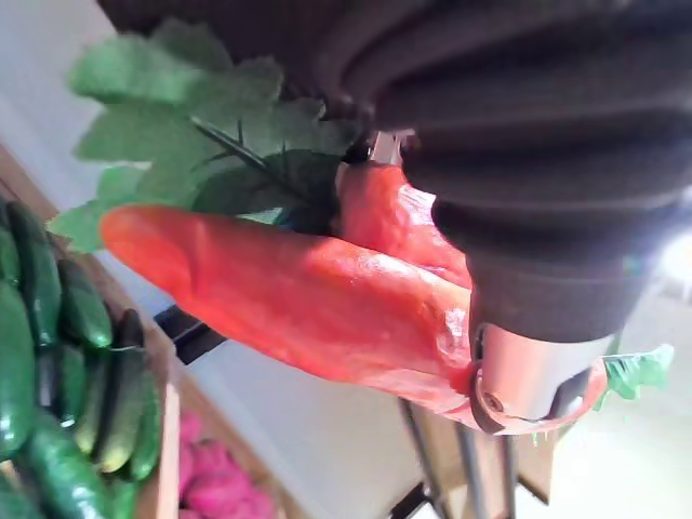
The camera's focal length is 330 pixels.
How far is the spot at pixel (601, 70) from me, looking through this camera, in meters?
around 0.075 meters
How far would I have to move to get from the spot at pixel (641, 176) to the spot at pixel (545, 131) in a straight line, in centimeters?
around 2.7 centimeters
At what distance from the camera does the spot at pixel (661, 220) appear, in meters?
around 0.098 meters
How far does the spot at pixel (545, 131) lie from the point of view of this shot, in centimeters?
around 9.3 centimeters
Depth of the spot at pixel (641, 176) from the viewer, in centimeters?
around 8.4 centimeters
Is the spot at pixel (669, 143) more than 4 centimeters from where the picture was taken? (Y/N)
Y
